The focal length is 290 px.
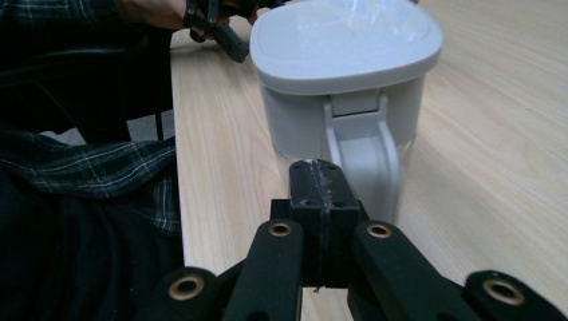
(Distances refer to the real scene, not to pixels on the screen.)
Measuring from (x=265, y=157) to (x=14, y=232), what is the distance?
194 millimetres

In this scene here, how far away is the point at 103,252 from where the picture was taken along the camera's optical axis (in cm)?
25.1

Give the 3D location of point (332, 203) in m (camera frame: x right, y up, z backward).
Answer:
(0.013, -0.012, -0.079)

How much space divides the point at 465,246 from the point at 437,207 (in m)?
0.03

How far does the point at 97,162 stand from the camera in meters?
0.33

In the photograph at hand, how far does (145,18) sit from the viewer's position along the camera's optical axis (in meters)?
0.37

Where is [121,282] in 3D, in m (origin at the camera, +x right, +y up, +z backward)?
(-0.134, -0.101, -0.238)

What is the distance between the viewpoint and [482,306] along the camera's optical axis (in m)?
0.05

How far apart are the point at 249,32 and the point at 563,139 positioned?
1.312 ft

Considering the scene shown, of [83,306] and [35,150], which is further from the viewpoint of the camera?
[35,150]

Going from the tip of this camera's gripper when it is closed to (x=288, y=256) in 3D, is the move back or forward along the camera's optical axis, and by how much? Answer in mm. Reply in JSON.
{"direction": "back", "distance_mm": 51}

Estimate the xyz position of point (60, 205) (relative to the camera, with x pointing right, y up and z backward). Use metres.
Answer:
(-0.215, -0.043, -0.278)

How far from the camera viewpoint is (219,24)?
0.32 m

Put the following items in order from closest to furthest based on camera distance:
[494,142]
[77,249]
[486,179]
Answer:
[486,179], [494,142], [77,249]

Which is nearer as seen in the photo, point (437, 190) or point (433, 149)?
point (437, 190)

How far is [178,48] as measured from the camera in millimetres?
454

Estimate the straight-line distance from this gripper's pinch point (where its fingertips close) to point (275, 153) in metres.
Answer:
0.12

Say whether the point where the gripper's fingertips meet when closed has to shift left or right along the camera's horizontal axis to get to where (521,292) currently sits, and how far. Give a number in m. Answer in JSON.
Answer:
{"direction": "right", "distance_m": 0.034}

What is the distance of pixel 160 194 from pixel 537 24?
478 millimetres

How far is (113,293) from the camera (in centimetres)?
23.0

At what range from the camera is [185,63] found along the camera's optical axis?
40.6cm

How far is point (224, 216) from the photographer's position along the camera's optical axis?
0.20m

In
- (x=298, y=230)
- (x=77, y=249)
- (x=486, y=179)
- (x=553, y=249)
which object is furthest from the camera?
(x=77, y=249)

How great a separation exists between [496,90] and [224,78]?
0.28 m

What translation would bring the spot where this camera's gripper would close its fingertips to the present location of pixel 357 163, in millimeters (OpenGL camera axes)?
(24, 5, -16)

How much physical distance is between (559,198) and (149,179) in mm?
356

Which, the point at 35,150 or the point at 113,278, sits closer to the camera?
the point at 113,278
